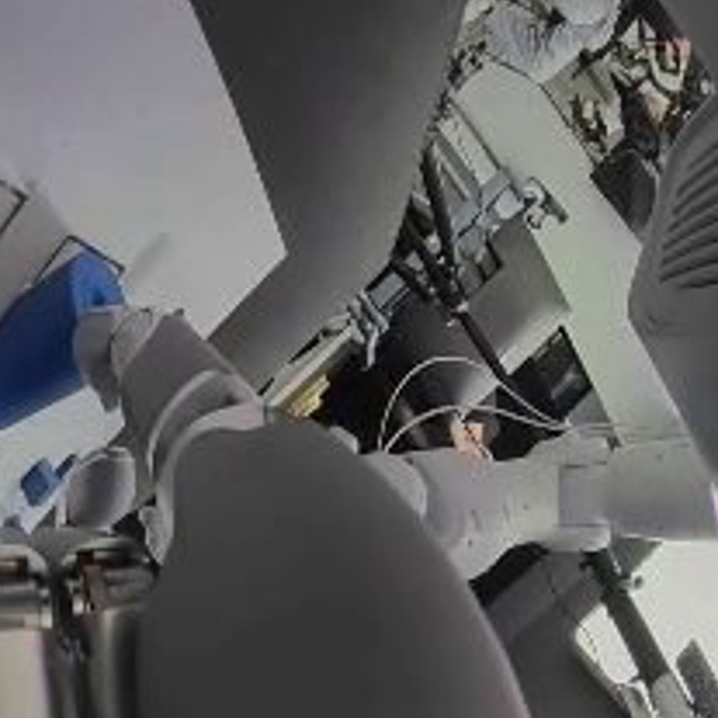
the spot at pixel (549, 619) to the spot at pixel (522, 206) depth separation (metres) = 0.6
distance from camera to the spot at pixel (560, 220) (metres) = 2.9
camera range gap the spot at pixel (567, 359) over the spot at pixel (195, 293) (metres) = 2.9
